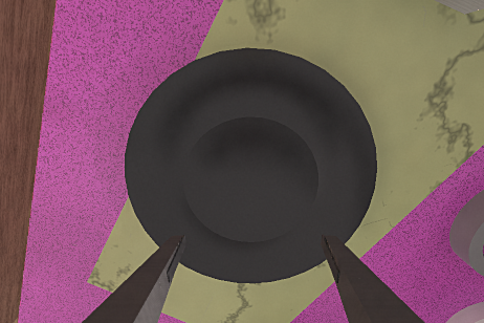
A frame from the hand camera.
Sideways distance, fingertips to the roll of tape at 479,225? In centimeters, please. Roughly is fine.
20 cm to the right
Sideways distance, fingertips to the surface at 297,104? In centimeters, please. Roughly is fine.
3 cm to the right
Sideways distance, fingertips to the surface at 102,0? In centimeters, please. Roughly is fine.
10 cm to the left
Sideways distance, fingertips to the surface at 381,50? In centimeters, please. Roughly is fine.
9 cm to the right
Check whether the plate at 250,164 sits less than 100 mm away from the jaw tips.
Yes
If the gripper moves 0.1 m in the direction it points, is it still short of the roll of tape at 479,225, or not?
No
